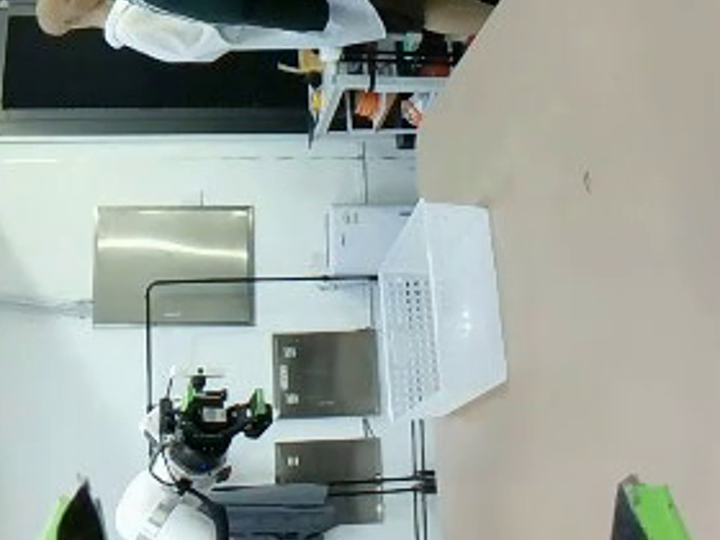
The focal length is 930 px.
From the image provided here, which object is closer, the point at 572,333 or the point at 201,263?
the point at 572,333

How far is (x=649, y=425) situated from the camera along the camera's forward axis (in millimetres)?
628

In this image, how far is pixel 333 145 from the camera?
14.797ft

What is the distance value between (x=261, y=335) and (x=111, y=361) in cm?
70.1

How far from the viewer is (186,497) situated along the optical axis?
1.247m

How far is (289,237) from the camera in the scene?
4397 millimetres

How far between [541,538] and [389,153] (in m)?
3.782

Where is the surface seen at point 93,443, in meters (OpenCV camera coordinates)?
(-1.207, 0.796, 4.077)

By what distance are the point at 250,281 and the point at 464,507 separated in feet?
10.739

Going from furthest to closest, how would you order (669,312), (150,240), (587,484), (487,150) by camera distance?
(150,240) → (487,150) → (587,484) → (669,312)

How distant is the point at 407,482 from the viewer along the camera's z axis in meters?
4.210

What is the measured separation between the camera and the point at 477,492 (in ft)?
3.511

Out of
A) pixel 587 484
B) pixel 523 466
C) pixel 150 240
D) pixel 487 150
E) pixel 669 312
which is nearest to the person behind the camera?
pixel 669 312

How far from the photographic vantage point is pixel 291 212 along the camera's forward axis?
4.423 meters

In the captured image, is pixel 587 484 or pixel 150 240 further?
pixel 150 240

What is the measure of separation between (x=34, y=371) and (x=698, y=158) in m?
3.967

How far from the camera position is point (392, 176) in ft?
14.814

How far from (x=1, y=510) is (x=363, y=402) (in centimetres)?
175.4

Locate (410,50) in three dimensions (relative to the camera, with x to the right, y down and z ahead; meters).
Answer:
(0.180, -0.784, 3.260)

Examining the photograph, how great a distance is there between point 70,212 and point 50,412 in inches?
37.44

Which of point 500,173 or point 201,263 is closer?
point 500,173

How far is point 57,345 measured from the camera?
413.3cm

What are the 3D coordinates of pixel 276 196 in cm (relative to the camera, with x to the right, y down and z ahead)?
(-39.9, -34.9, 442.9)
